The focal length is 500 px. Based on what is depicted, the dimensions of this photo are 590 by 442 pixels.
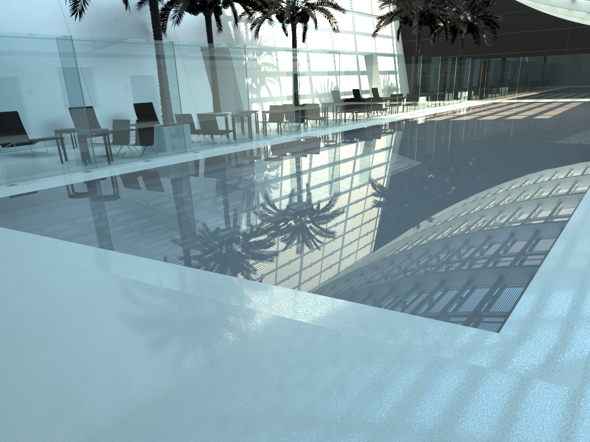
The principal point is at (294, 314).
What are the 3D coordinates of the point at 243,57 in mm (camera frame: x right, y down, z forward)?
(-1498, -7459, 14589)

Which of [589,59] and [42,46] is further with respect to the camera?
[589,59]

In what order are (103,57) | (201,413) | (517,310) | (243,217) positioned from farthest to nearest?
(103,57), (243,217), (517,310), (201,413)

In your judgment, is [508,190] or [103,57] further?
[103,57]

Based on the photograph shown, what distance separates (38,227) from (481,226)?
5.73m

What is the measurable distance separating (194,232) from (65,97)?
6.51m

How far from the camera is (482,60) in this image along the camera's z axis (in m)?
33.7

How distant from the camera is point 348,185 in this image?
8.72 meters

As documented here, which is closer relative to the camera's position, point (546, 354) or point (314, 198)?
point (546, 354)

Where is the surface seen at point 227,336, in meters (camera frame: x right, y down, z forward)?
(-0.47, 0.15, 3.51)

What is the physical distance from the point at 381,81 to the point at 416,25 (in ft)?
20.1

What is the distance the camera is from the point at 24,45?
9572mm

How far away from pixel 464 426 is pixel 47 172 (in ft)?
34.6

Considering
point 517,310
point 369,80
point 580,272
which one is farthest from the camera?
point 369,80

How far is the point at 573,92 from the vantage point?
32.6 meters

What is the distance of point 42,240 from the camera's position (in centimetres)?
613

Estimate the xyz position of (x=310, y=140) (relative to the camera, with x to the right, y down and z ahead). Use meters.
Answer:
(0.48, -5.49, 15.80)

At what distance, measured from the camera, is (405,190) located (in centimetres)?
813

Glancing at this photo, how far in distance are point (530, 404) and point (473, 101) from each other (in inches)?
1428

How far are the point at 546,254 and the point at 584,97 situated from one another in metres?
34.5

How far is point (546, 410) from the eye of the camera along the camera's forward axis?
2608 millimetres

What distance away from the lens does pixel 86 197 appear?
28.0 feet

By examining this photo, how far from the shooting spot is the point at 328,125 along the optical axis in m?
19.2
